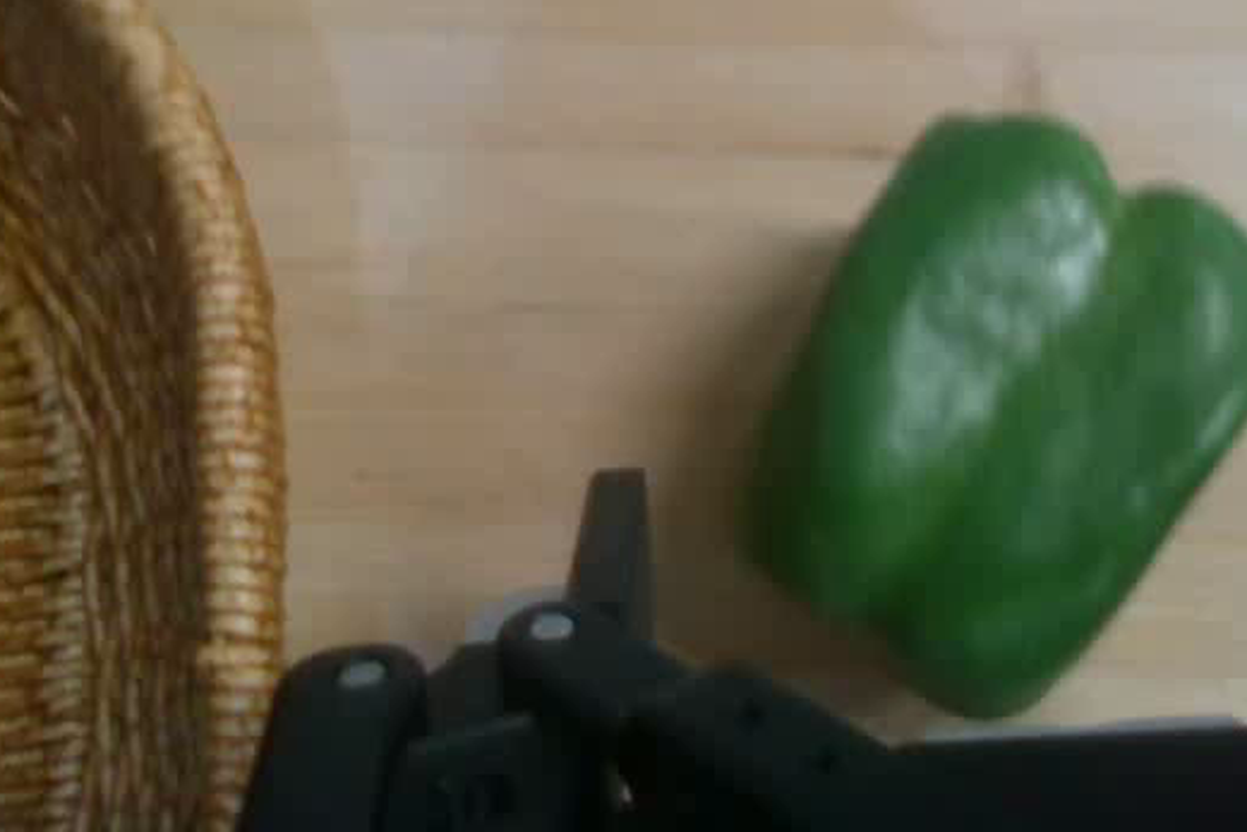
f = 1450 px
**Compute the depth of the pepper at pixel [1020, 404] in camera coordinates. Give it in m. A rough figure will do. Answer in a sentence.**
The pepper at pixel [1020, 404] appears at a camera distance of 0.21 metres.

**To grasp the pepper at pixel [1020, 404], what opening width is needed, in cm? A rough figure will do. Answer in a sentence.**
The real width of the pepper at pixel [1020, 404] is roughly 6 centimetres.

